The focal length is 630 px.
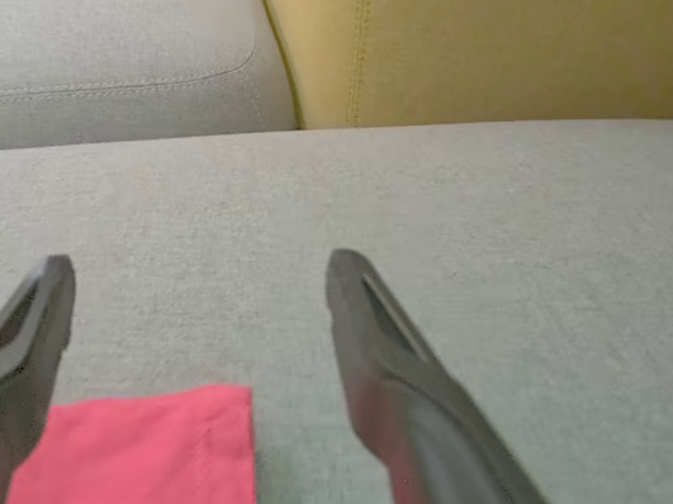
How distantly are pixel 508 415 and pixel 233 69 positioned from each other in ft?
1.331

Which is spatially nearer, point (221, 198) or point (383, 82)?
point (221, 198)

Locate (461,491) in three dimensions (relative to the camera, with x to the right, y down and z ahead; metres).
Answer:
(0.013, 0.026, 0.073)

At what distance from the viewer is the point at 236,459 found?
0.184 meters

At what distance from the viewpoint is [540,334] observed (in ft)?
0.831

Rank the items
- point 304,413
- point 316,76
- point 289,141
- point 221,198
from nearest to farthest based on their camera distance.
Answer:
point 304,413, point 221,198, point 289,141, point 316,76

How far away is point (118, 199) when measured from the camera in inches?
11.73

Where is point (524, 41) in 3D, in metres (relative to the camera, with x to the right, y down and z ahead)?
(0.132, -0.153, 0.483)

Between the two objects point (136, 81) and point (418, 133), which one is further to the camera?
point (136, 81)

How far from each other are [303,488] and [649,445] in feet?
0.363

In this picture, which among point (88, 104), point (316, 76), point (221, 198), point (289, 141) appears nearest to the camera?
point (221, 198)

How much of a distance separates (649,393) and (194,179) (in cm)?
21.3

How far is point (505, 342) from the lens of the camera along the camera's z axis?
248 millimetres

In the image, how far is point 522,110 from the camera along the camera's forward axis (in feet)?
1.712

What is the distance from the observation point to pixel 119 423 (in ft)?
0.618

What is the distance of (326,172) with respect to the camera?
0.332 meters

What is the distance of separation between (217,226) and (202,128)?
10.37 inches

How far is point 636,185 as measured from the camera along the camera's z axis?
347 mm

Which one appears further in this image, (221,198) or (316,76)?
(316,76)

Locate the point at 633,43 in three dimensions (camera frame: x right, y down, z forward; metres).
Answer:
(0.213, -0.154, 0.505)

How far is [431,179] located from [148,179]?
0.146 meters

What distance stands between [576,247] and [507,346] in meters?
0.075

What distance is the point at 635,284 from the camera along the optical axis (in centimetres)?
28.2
